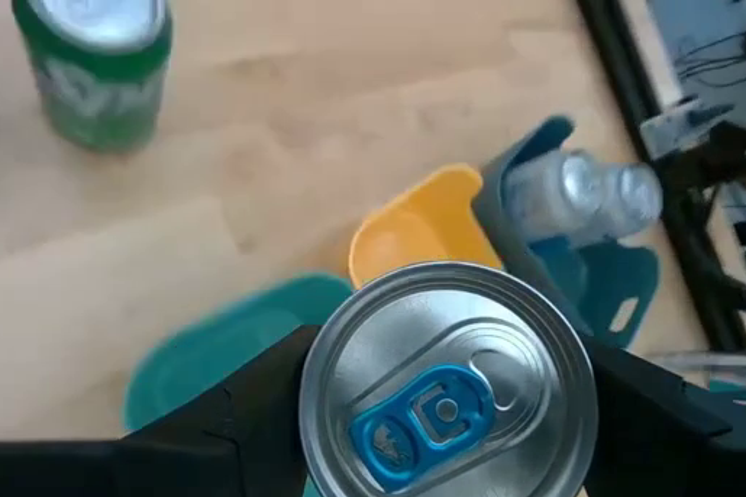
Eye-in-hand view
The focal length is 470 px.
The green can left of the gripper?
Yes.
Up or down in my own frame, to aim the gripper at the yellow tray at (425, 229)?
Down.
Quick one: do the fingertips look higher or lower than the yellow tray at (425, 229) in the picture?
Lower.
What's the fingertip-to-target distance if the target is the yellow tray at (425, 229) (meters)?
0.329 m.
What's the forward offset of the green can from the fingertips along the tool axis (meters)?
0.131 m.
